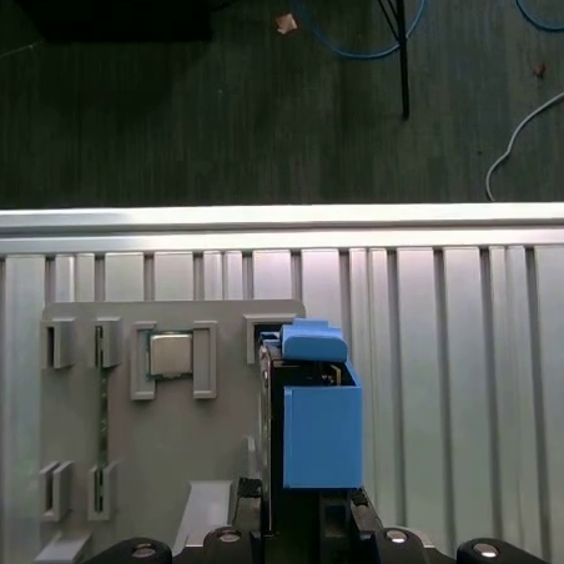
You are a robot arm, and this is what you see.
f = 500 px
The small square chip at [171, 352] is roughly 3.1 cm across.
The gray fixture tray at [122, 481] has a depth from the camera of 37.6 cm.
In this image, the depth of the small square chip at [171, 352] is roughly 37.5 cm.
